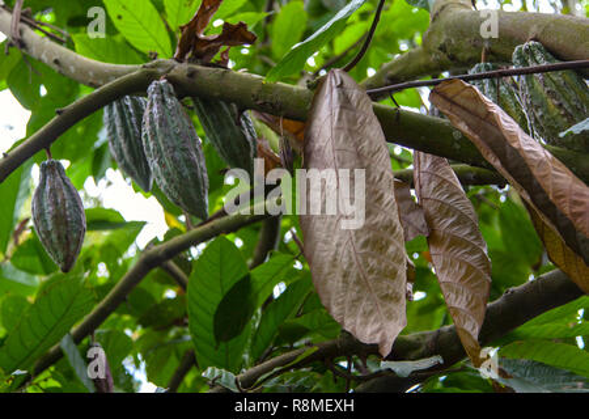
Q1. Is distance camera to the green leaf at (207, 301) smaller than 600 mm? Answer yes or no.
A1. no

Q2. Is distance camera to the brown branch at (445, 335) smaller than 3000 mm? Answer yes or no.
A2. yes

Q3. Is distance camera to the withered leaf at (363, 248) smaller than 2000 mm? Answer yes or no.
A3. yes

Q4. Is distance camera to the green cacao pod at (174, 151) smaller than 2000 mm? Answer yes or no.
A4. yes

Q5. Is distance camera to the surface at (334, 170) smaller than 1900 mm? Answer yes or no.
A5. yes

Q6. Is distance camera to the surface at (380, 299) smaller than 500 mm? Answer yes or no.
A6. no

